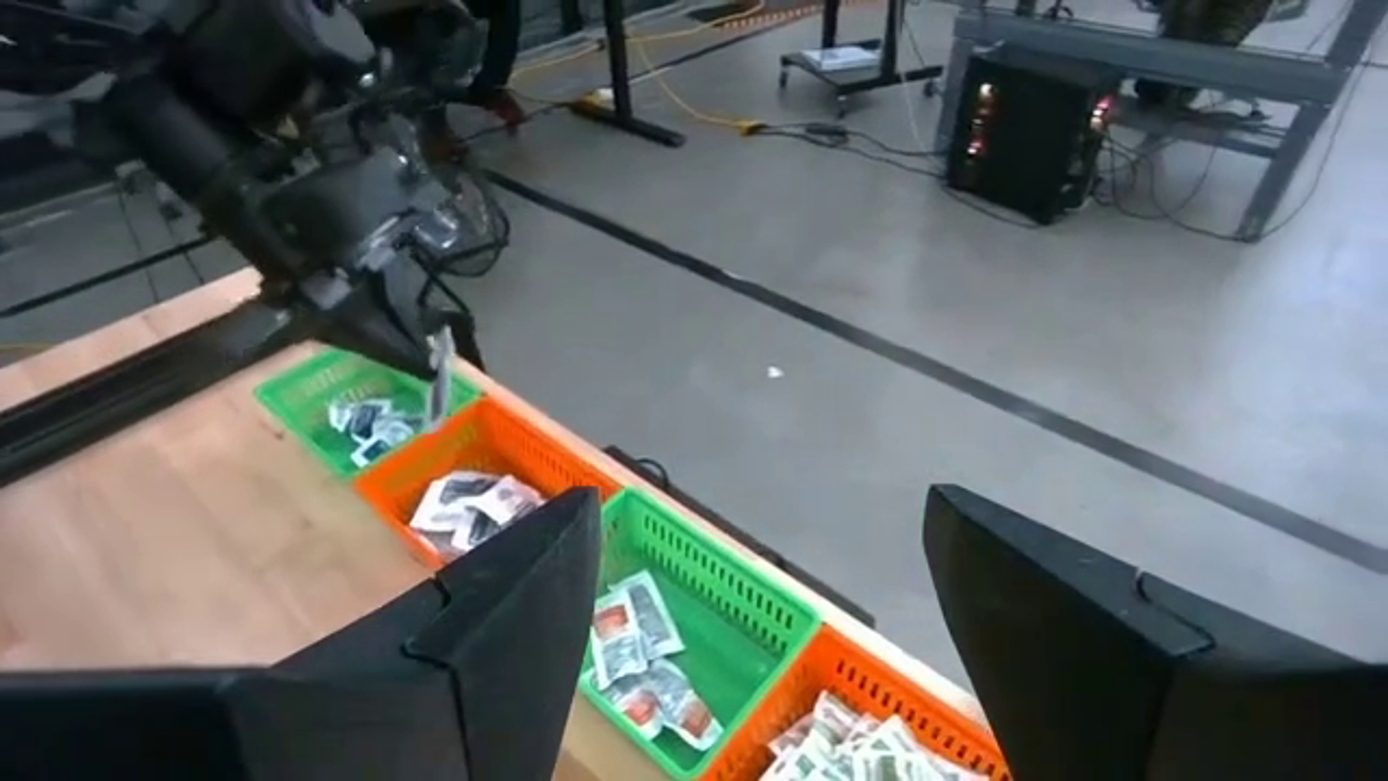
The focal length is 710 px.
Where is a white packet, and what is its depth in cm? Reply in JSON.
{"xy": [614, 632], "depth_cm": 42.5}
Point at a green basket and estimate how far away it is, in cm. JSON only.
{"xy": [744, 625], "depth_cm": 42.3}
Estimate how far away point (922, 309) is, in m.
2.14
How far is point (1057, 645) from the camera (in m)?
0.07
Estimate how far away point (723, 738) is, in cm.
33.0
